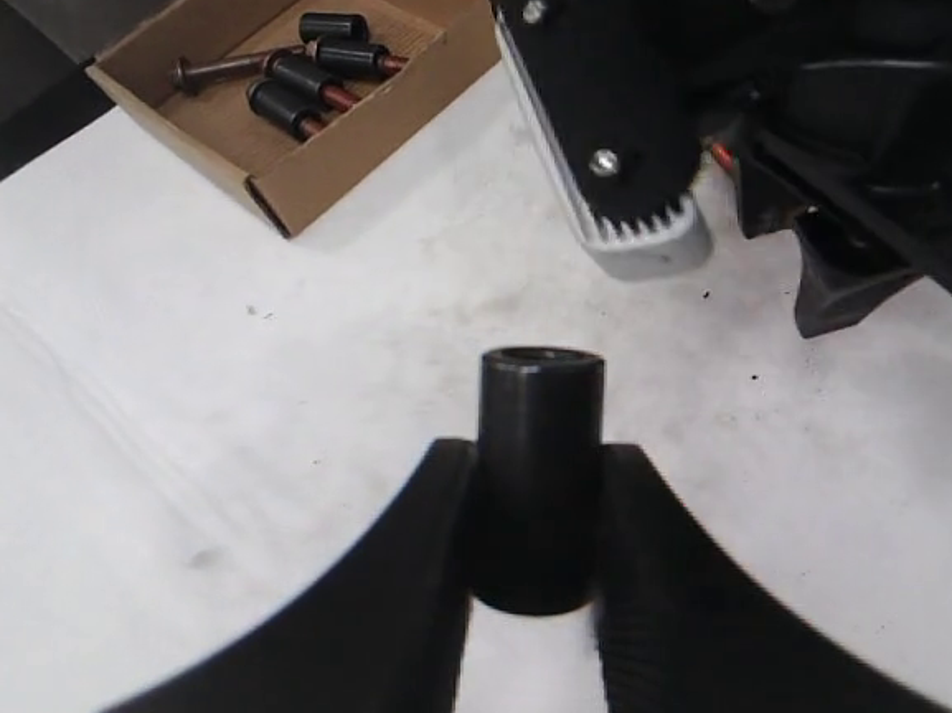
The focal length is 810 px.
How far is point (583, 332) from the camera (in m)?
0.307
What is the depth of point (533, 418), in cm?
10.8
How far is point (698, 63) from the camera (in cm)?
16.7
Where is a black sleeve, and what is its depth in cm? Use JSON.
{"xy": [543, 479], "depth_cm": 10.8}
